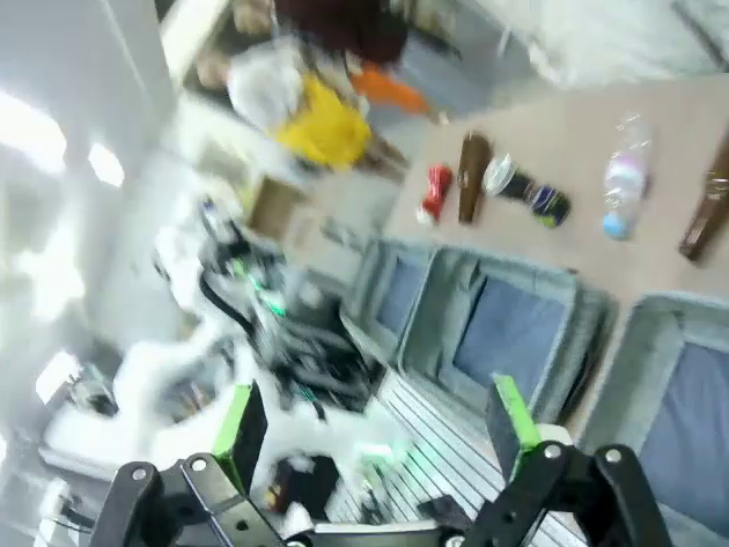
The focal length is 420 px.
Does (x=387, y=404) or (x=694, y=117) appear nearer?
(x=694, y=117)

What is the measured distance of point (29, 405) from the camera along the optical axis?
262.3 cm

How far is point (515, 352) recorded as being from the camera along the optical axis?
568 mm

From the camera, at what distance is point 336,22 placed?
1.62 m

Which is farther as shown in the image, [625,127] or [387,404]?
[387,404]

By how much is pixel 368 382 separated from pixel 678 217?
224.1cm

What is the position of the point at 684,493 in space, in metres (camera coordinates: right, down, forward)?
(0.304, 0.207, 0.276)

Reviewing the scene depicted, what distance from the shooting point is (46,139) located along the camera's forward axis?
80.73 inches

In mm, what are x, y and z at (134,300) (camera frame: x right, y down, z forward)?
(-2898, 325, 4772)

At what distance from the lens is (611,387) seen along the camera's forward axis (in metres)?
0.35

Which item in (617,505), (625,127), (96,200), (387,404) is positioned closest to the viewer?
(617,505)

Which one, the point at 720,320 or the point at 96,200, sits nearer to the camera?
the point at 720,320

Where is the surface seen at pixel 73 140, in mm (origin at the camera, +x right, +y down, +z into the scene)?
(-2118, -981, 2451)

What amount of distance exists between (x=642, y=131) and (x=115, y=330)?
18.241ft

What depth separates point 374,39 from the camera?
1.73m

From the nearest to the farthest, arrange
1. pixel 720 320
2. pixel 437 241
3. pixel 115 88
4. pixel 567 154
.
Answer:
1. pixel 720 320
2. pixel 567 154
3. pixel 437 241
4. pixel 115 88

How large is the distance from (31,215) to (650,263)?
3.12m

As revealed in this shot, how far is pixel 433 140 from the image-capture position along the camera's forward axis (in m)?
1.04

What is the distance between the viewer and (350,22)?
1637mm

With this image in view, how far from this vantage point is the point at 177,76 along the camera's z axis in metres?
4.42

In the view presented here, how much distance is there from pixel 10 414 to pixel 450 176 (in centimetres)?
343.6

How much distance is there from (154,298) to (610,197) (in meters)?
5.36

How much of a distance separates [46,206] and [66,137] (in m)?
0.51
